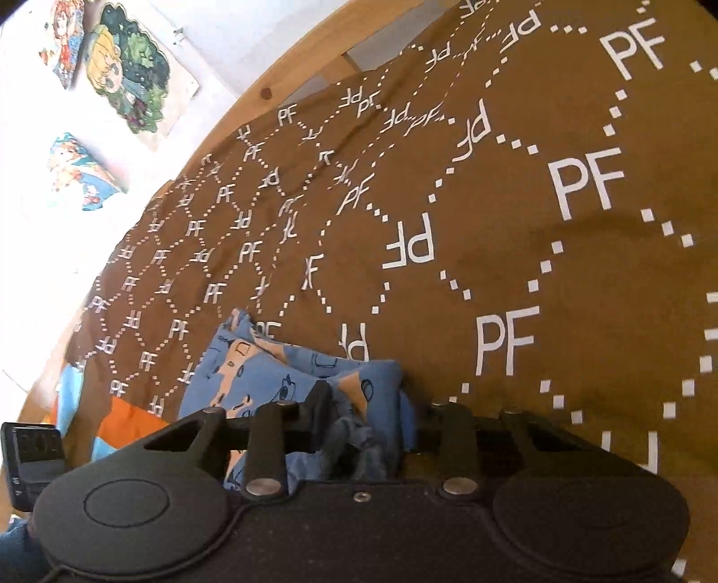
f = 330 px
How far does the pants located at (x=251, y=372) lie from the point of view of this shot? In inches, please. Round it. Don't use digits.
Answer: Eight inches.
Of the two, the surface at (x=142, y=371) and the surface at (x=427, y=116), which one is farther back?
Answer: The surface at (x=142, y=371).
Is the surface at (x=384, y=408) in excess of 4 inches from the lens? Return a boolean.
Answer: True
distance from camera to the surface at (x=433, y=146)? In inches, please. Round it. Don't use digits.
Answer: Seven inches.
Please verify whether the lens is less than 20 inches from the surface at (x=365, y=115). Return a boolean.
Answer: True
